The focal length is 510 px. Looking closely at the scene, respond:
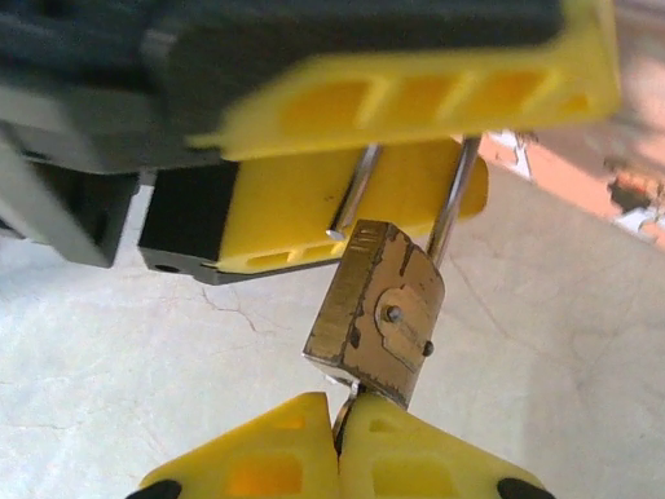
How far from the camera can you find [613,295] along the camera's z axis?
144mm

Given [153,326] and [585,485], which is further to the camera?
[153,326]

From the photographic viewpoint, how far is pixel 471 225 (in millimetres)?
169

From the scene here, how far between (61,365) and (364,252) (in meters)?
0.191

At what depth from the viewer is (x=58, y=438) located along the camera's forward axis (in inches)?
8.20

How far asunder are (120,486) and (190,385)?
0.044 meters

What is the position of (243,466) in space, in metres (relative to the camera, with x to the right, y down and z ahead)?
(-0.012, 0.030, 0.072)

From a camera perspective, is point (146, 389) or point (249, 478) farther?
point (146, 389)

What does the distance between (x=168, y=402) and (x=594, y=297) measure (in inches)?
5.96

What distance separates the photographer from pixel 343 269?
87mm

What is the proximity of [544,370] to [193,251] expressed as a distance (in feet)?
0.343

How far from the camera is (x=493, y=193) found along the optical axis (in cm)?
17.0

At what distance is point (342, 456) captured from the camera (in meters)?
0.071

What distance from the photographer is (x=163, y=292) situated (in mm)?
214

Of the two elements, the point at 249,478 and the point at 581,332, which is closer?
the point at 249,478

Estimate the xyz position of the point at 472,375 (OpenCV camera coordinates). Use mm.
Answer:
(42, 37, 152)

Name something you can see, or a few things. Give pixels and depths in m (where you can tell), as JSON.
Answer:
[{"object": "silvery shackle", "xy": [452, 199]}, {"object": "padlock", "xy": [375, 308], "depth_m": 0.087}, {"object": "key", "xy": [342, 415]}]

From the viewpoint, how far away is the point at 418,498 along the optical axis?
0.202 feet
